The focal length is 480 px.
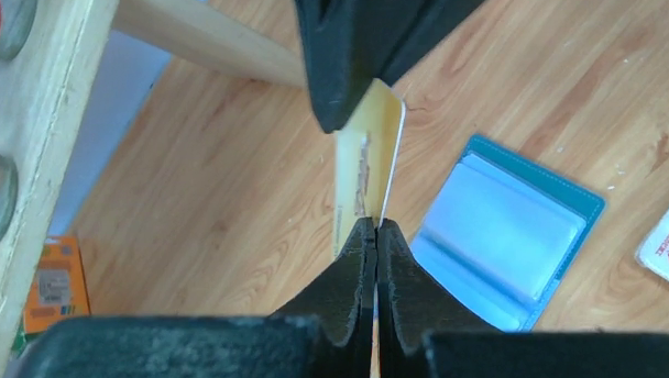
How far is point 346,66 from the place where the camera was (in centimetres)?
13.4

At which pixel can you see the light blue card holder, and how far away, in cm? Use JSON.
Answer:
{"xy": [507, 240], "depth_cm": 30.4}

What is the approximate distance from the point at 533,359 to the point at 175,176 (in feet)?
1.884

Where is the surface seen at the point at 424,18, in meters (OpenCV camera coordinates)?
(0.025, -0.047, 0.126)

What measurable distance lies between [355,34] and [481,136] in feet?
0.776

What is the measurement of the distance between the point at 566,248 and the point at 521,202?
41 mm

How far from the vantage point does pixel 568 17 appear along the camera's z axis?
1.015ft

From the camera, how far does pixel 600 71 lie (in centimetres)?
29.1

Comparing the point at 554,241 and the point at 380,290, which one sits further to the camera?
the point at 554,241

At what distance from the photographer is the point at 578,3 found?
0.306m

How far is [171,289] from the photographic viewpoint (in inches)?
21.29

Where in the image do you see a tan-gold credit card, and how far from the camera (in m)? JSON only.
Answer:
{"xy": [369, 168], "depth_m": 0.155}

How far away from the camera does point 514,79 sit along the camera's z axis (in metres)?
0.328

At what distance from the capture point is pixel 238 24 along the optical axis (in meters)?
0.339

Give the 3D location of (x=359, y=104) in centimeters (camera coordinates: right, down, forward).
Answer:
(0.8, -2.8, 15.6)

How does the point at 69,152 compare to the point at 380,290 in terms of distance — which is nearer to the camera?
the point at 380,290

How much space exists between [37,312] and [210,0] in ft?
1.387

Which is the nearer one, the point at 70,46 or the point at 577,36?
the point at 70,46

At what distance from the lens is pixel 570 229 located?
0.922 feet
